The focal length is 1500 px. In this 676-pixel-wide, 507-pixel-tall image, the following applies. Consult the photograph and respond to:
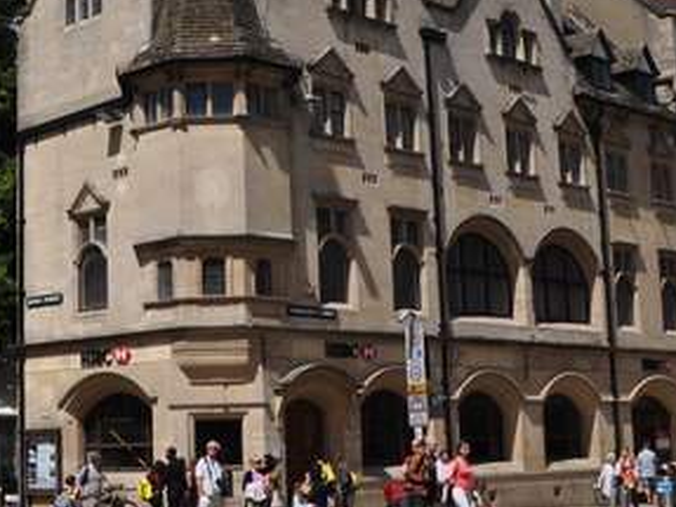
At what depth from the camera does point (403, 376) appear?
3402 centimetres

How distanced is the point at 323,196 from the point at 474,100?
6536 millimetres

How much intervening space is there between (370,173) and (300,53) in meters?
3.20

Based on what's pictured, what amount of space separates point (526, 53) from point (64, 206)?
1336 cm

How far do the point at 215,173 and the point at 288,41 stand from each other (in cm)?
394

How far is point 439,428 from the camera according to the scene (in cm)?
3466

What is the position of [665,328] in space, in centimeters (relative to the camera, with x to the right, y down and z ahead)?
(880, 200, 4290)

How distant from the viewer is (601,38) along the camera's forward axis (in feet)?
138

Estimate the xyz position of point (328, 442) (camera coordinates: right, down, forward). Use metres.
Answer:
(-0.24, 3.99, 32.56)

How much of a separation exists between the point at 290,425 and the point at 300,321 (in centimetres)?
240

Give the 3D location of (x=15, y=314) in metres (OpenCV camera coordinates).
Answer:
(-7.71, 1.50, 35.56)

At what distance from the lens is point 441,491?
87.6 ft

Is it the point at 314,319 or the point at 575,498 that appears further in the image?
the point at 575,498

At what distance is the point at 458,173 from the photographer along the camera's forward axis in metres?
36.6

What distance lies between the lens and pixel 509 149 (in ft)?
127

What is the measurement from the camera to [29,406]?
110 feet

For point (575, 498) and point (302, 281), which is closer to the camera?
point (302, 281)

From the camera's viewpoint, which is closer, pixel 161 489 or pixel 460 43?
pixel 161 489

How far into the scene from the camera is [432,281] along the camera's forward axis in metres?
35.1

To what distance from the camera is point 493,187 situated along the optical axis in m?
37.5

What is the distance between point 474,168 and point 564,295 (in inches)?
185
